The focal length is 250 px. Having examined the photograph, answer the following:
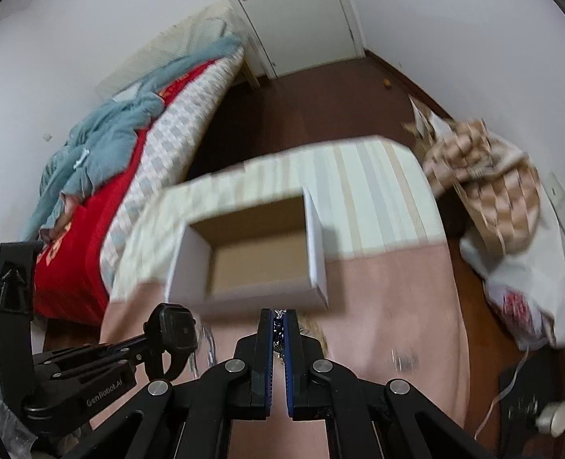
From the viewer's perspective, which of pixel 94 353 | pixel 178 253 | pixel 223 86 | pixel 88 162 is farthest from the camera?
pixel 223 86

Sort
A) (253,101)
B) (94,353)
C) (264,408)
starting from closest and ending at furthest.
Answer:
(264,408)
(94,353)
(253,101)

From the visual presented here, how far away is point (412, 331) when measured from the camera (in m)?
0.220

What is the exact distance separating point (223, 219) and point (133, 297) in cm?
21.1

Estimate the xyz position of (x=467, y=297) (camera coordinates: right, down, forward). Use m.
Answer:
(0.548, 0.183, 0.563)

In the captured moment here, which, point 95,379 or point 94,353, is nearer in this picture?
point 95,379

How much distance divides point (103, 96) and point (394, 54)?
262.9 cm

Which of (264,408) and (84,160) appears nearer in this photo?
(264,408)

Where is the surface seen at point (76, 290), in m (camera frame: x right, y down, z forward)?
(-0.559, 0.148, 0.485)

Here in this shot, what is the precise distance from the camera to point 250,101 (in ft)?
6.051

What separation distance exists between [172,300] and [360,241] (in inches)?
9.65

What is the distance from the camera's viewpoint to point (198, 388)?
5.9cm

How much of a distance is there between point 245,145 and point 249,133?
136mm

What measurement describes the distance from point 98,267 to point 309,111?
4.584ft

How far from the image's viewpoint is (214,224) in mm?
339

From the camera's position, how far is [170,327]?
0.167 m

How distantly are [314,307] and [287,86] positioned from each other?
1.990 metres

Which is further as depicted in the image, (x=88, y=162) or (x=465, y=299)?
(x=88, y=162)

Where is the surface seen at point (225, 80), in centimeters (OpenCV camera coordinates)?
(-30.6, -83.2, 117.8)

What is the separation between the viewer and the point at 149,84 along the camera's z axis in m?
1.613

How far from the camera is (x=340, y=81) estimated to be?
5.175 ft

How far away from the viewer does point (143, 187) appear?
1.938ft

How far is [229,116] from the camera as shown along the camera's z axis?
1.786 metres
